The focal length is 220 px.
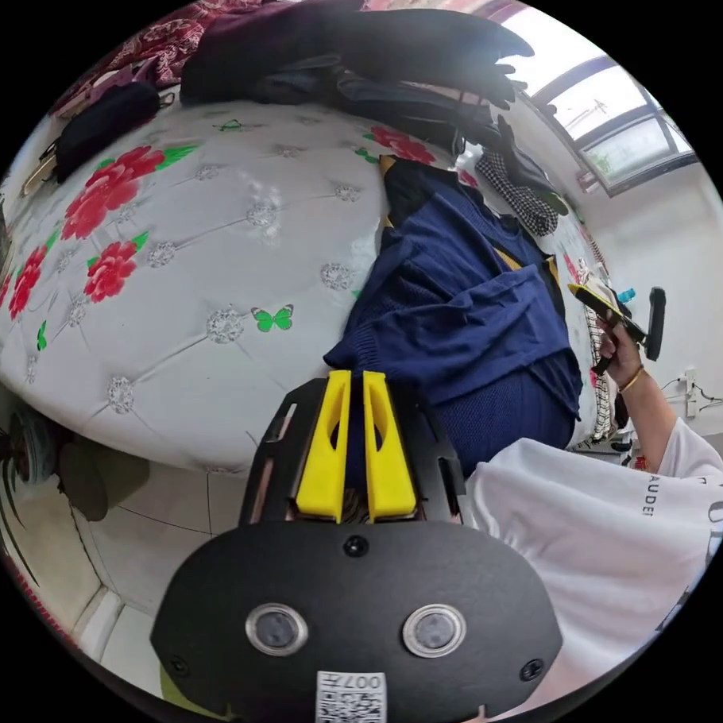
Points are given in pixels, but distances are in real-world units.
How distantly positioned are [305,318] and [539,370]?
0.42 metres

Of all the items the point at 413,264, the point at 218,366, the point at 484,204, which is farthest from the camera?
the point at 484,204

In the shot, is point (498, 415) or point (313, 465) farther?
point (498, 415)

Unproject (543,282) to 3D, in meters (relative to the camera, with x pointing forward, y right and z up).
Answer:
(0.423, 0.442, 0.199)

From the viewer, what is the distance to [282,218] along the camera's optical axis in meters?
0.24

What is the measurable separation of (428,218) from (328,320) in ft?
0.80

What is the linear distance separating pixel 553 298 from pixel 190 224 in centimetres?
73.4

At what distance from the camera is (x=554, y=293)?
441mm

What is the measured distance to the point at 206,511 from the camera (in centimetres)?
79.1

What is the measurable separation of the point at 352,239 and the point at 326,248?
38 mm

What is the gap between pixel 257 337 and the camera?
0.20 m

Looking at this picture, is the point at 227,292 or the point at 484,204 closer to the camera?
the point at 227,292

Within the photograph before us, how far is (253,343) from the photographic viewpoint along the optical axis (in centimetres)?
19.8

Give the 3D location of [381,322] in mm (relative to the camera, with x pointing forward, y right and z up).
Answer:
(244, 22, 43)

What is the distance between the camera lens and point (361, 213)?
10.90 inches

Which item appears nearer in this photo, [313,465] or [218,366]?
[313,465]

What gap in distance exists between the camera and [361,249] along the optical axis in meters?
0.27

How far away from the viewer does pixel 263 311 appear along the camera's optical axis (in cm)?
20.9

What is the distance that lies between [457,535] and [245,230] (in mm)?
311

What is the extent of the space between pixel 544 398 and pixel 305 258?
1.534 ft

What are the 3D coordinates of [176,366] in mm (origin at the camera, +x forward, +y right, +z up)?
(167, -172, -3)

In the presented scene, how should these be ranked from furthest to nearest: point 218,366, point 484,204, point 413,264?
point 484,204 → point 413,264 → point 218,366

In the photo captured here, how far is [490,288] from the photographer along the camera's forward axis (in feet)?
1.06
